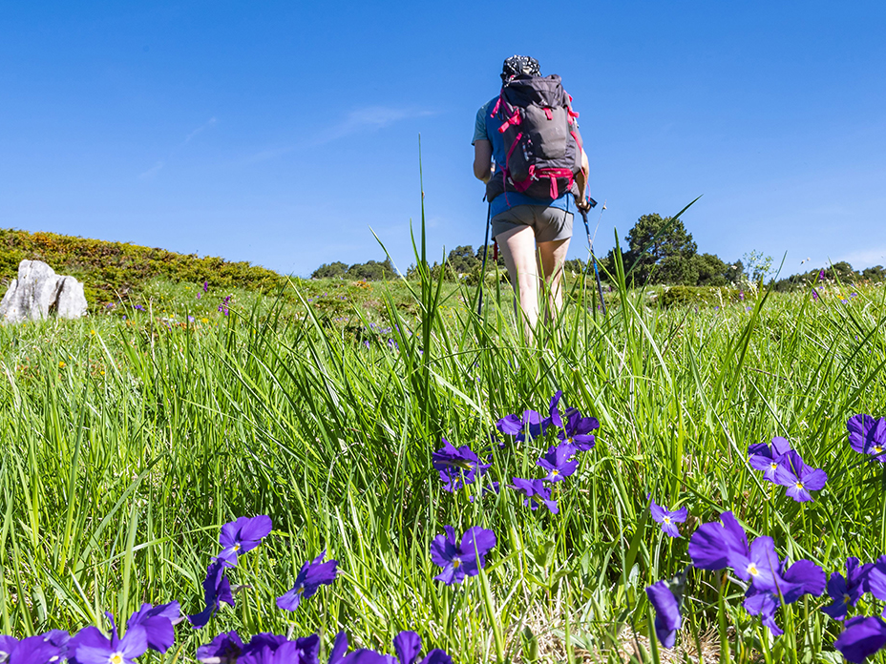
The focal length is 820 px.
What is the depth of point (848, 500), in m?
1.680
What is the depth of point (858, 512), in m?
1.645
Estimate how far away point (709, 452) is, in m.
1.797
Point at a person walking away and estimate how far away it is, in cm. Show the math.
Location: (532, 182)
Edge pixels: (526, 56), (535, 339)
Span in pixels = √((535 - 526)² + (339 - 56)²) = 283 px
Actual span ≈ 154.3 cm
Depth = focal length × actual span / span in pixels = 820 × 154.3 / 283 = 447.1 cm
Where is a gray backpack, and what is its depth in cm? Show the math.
Location: (536, 139)
Edge pixels: (535, 197), (536, 76)
Span in pixels = √((536 - 535)² + (197 - 76)²) = 121 px
Actual span ≈ 64.3 cm
Depth = focal length × actual span / span in pixels = 820 × 64.3 / 121 = 435.8 cm
